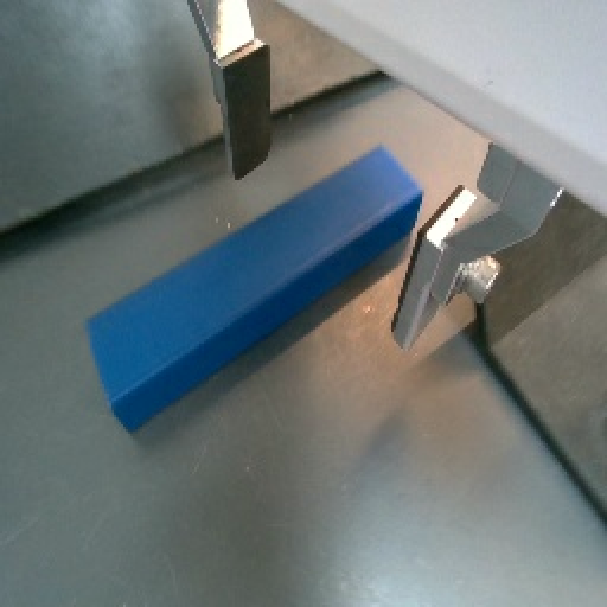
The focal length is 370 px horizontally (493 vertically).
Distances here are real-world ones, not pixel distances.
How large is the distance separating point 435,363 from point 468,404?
17 millimetres

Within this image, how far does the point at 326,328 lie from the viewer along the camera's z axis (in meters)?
0.164

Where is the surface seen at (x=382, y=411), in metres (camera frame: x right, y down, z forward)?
(0.034, 0.031, 0.147)

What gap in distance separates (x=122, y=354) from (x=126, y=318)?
0.011 m

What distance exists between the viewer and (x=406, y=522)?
129mm

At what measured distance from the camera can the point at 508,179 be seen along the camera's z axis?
3.55 inches

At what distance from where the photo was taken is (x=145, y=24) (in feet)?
0.618

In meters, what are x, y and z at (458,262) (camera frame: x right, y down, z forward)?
(0.046, -0.009, 0.105)

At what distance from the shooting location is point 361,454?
0.140 m

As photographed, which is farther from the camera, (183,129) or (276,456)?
(183,129)

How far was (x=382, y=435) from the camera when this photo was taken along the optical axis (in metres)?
0.143

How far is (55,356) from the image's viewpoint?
0.506 feet

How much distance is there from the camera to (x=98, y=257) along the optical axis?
0.587 feet

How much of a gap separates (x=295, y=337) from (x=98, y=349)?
3.01 inches

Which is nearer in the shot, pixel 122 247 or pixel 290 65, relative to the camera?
pixel 122 247

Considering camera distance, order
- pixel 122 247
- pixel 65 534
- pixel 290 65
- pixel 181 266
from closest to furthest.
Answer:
pixel 65 534
pixel 181 266
pixel 122 247
pixel 290 65

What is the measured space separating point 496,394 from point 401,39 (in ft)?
0.402

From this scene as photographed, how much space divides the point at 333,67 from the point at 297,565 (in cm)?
20.6

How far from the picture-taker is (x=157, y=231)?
0.187 m

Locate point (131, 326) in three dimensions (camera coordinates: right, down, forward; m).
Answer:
(-0.061, 0.006, 0.138)

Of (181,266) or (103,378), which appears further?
(181,266)

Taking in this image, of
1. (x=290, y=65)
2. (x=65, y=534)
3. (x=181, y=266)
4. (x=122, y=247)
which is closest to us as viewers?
(x=65, y=534)

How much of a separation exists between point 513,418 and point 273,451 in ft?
0.314
